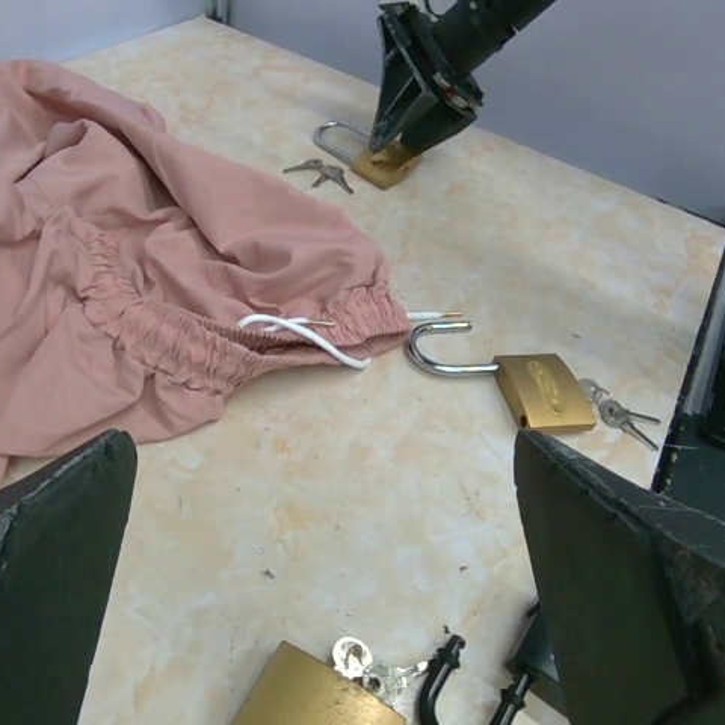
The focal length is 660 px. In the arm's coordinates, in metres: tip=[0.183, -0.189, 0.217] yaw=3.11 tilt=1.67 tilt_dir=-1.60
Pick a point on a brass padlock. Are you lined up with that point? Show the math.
Brass padlock: at (301, 694)
Where the gripper would land if lowered vertically: below the image
Gap right in the image ≈ 0.010 m
Gap up in the image ≈ 0.010 m
Image right, in the arm's axes = (cos(yaw), sin(yaw)) = (cos(3.11), sin(3.11)) = (-1.000, 0.032)
Image up, in the arm's axes = (-sin(yaw), cos(yaw)) = (-0.032, -1.000)
Move = gap right * image right + gap up * image up = 0.010 * (-1.000, 0.032) + 0.010 * (-0.032, -1.000) = (-0.010, -0.010) m
Target = tip + move = (0.183, -0.189) + (-0.010, -0.010) = (0.173, -0.199) m
Length of the move = sqrt((-0.010)^2 + (-0.010)^2) = 0.014 m
Lined up (within 0.02 m)? 0.014 < 0.02, so yes
